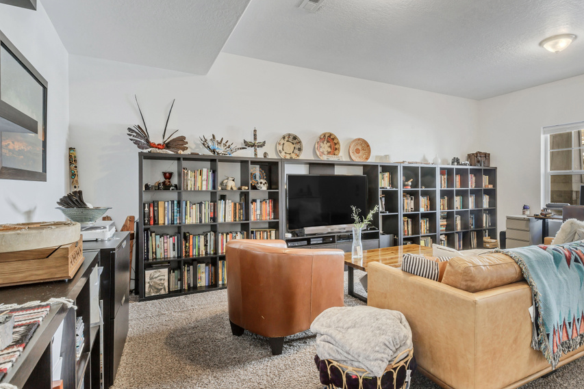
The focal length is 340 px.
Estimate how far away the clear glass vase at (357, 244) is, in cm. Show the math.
Opposite edges: (357, 226), (357, 258)
Real size ≈ 30.0 cm
Size in the image = 258 − 226 = 32 px
Depth = focal length × real size / size in the image = 340 × 30.0 / 32 = 318.8 cm
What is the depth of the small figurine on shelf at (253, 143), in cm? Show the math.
Opposite edges: (243, 140), (257, 156)
Real size ≈ 26.1 cm
Size in the image = √((257 − 243)² + (156 − 140)²) = 21 px
Depth = focal length × real size / size in the image = 340 × 26.1 / 21 = 422.6 cm
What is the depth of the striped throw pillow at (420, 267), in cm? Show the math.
Opposite edges: (402, 260), (439, 271)
Real size ≈ 21.8 cm
Size in the image = √((439 − 402)² + (271 − 260)²) = 39 px
Depth = focal length × real size / size in the image = 340 × 21.8 / 39 = 190.1 cm
